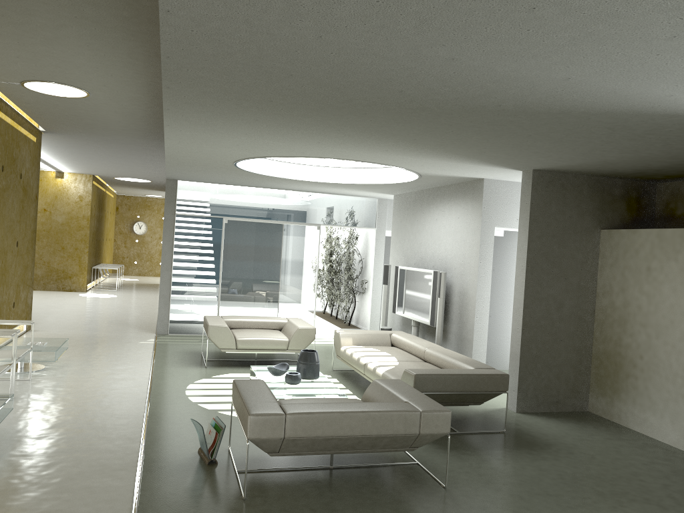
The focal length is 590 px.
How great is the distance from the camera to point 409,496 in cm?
413

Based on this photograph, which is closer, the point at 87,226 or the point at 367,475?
the point at 367,475

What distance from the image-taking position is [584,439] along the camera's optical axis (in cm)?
572

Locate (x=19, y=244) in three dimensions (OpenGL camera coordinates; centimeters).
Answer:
(-482, 18, -885)

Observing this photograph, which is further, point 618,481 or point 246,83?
point 618,481

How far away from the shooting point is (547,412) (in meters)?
6.67

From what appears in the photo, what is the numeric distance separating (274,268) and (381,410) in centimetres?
685

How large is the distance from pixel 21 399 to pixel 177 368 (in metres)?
2.10

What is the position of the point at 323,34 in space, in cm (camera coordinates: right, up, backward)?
(-9, 105, -280)

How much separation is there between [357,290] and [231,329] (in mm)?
3961

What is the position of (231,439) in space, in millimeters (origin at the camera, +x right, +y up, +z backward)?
(-950, -1570, -5089)

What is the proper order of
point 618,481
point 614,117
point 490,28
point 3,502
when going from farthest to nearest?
1. point 618,481
2. point 614,117
3. point 3,502
4. point 490,28

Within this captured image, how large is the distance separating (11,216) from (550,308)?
726cm

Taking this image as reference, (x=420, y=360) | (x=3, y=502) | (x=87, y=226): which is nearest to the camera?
(x=3, y=502)

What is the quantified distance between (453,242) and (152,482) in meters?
5.35

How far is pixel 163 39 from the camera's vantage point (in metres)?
3.02

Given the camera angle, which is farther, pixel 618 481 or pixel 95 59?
pixel 95 59

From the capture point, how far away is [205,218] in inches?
412

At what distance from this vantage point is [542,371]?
665 centimetres

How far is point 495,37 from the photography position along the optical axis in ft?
8.83

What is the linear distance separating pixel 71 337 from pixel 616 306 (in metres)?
7.92

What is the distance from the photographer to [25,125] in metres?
8.79

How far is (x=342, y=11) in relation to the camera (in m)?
2.51
